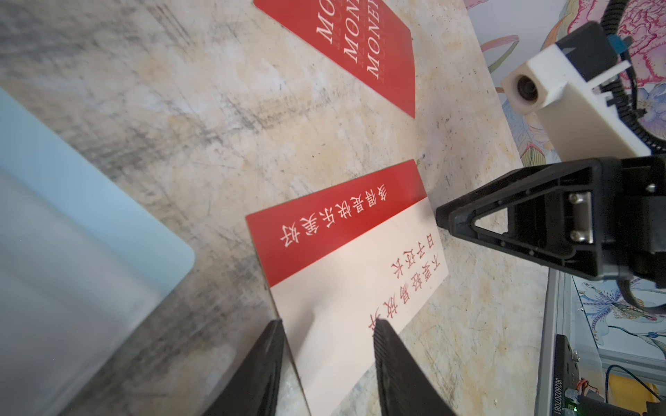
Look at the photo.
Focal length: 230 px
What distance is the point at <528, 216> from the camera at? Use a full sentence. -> The point at <528, 216> is at a depth of 0.166 meters.
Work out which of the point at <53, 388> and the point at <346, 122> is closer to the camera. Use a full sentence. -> Comparing how far the point at <53, 388> and the point at <346, 122> are from the camera, the nearer is the point at <53, 388>.
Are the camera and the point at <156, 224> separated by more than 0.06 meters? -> yes
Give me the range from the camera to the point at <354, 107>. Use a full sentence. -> The depth at the point at <354, 107> is 0.155 meters.
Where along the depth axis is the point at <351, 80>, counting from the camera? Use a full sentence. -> The point at <351, 80> lies at roughly 0.159 meters from the camera.
